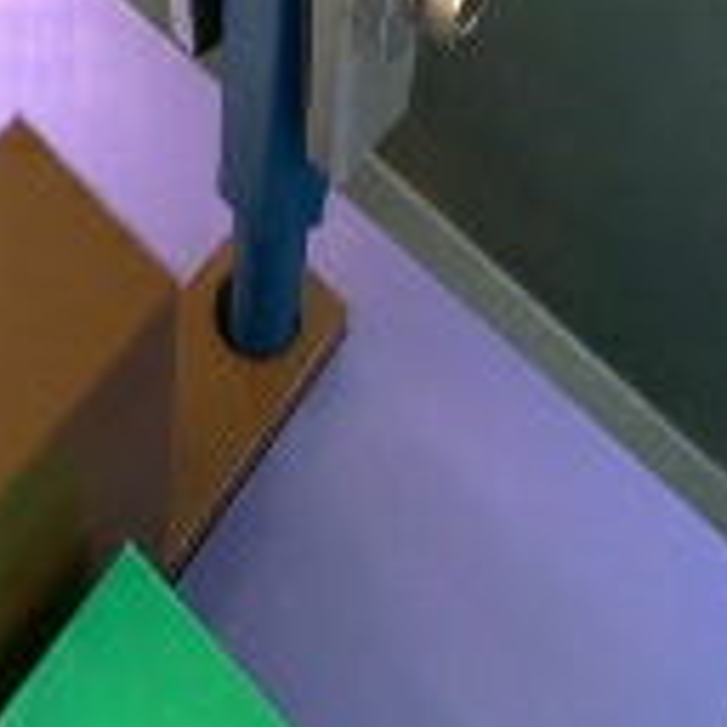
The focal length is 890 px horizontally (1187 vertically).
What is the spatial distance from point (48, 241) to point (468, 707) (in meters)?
0.11

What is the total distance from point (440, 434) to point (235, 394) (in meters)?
0.05

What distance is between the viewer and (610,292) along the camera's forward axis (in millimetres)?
279

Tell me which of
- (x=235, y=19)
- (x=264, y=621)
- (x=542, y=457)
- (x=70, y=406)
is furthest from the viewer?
(x=542, y=457)

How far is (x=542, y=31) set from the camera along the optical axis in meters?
0.26

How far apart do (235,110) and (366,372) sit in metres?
0.07

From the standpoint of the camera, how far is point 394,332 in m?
0.21

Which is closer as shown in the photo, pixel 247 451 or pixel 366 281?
pixel 247 451

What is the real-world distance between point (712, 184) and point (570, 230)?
4.1 centimetres

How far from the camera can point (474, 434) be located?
8.05 inches

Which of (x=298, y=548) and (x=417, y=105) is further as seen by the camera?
(x=417, y=105)

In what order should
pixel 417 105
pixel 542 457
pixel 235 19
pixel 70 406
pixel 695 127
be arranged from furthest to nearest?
pixel 417 105
pixel 695 127
pixel 542 457
pixel 235 19
pixel 70 406

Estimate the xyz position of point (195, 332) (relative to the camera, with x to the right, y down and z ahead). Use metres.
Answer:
(-0.036, -0.005, 0.188)

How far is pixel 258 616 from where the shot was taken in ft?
0.58

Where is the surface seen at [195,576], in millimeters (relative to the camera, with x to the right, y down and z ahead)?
(-33, 32, 177)

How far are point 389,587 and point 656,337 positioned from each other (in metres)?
0.13

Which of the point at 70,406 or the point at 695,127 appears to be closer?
the point at 70,406

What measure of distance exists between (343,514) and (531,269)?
0.404ft

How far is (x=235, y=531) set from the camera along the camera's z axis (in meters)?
0.18

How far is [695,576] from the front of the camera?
202 millimetres

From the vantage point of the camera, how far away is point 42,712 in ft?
0.37

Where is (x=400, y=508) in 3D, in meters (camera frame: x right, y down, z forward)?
(0.007, 0.023, 0.193)

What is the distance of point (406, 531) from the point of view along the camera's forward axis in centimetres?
19.2
